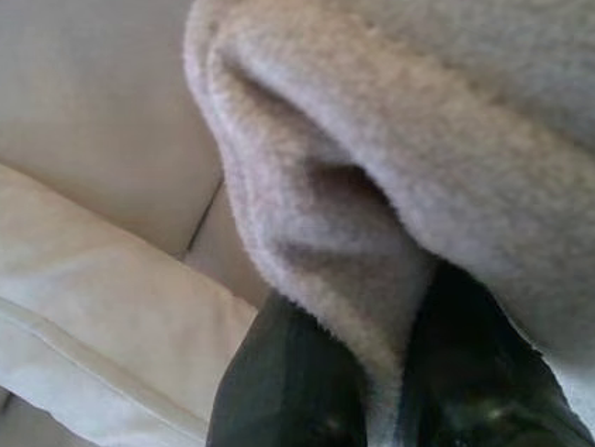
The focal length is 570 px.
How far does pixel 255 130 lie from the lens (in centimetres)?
6.0

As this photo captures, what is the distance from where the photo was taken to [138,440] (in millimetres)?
694

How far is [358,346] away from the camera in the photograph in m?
0.063

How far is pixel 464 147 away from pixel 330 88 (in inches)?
0.56

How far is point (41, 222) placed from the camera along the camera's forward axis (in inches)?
28.60

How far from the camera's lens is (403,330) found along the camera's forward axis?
0.215 ft

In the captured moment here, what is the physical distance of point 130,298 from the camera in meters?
0.701

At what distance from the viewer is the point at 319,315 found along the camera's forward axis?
0.206 feet

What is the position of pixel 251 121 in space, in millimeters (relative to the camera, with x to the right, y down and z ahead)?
(-5, -11, 60)

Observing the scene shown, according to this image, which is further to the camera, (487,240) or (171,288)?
(171,288)

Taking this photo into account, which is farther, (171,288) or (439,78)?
(171,288)

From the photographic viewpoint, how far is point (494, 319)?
0.063 m

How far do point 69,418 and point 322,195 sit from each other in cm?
77.5

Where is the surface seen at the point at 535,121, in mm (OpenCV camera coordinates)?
(23, -10, 54)

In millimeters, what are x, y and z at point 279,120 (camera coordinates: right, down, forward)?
(-2, -11, 59)

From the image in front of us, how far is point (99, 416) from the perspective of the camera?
0.705 meters

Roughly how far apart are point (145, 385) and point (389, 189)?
26.64 inches

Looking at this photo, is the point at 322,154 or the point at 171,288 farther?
the point at 171,288

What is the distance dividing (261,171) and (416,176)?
16 millimetres

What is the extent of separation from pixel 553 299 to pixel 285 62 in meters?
0.038
